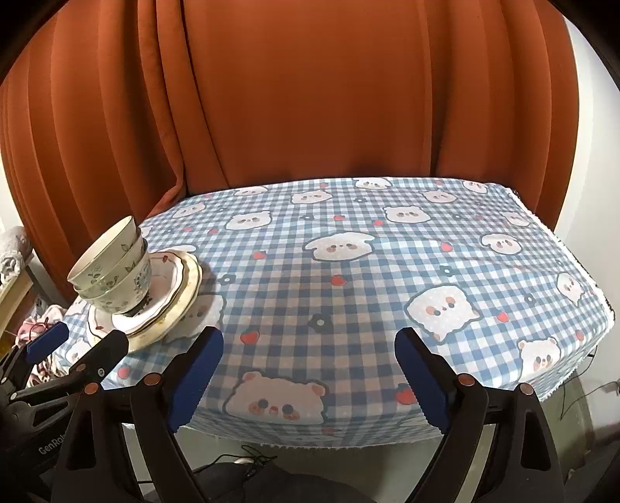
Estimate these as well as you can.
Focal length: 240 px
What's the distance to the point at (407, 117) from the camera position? ~50.8 cm
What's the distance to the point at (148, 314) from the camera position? ~26.8 cm
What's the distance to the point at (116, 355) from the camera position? ~10.6 cm
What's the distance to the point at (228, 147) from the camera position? ~58.7 cm
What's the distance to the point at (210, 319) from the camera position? ~29.6 cm
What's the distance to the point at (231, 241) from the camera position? ~44.2 cm
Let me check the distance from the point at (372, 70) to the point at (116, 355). ~69.6 cm
